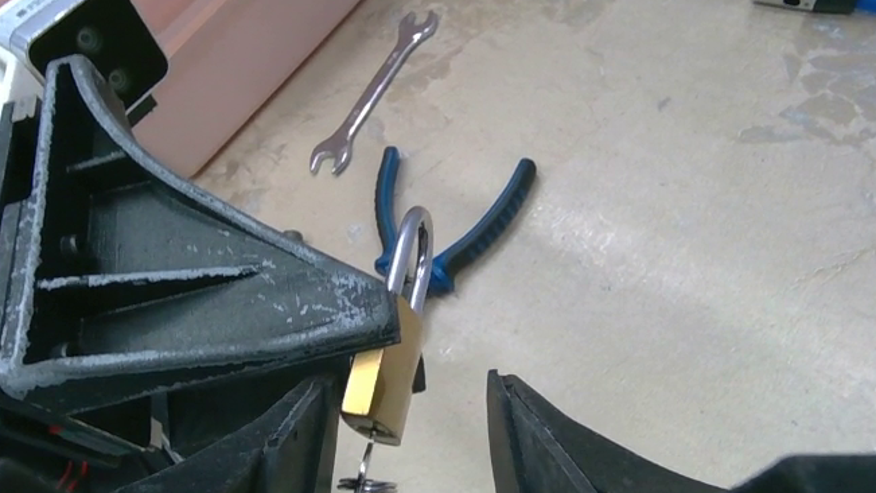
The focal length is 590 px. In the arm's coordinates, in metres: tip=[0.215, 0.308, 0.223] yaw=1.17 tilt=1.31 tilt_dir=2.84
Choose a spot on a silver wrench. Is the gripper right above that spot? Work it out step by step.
Silver wrench: at (377, 92)
Where the gripper would land: (413, 374)
Offset right in the picture ≈ -0.113 m
Offset up in the picture ≈ 0.312 m
Picture right, in the arm's axes = (cos(yaw), sin(yaw)) = (cos(1.17), sin(1.17)) = (0.390, 0.921)
Picture up, in the arm's axes = (-sin(yaw), cos(yaw)) = (-0.921, 0.390)
Move = offset right × picture right + offset up × picture up = -0.113 × (0.390, 0.921) + 0.312 × (-0.921, 0.390) = (-0.331, 0.018) m
Goal = tip + move = (0.215, 0.308) + (-0.331, 0.018) = (-0.116, 0.326) m
Length of the move = √((-0.331)² + 0.018²) = 0.331 m
Lined up (within 0.02 m)? 0.331 ≥ 0.02, so no
